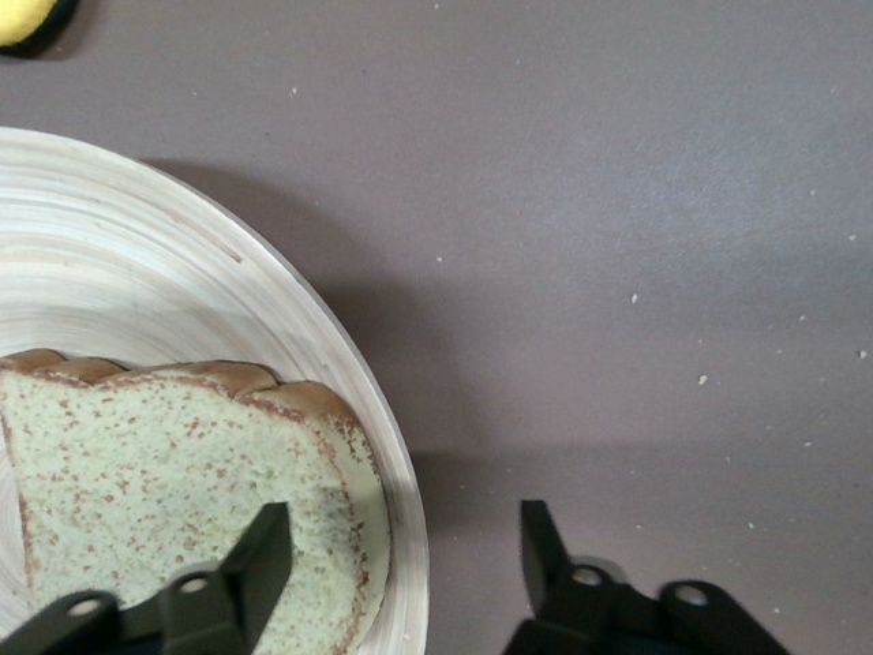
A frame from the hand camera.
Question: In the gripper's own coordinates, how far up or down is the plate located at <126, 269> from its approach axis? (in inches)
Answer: Move 3.1 in up.

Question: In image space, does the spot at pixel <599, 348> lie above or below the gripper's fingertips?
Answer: The spot at pixel <599, 348> appears above the gripper's fingertips in the photo.

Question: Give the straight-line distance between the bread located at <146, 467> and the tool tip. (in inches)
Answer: Roughly 3.4 in.

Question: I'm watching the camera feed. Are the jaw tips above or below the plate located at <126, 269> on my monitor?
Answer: In the picture, the jaw tips are below the plate located at <126, 269>.

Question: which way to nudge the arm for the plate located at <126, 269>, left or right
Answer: The plate located at <126, 269>? left.

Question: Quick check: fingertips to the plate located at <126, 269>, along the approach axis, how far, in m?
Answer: 0.034 m ahead.

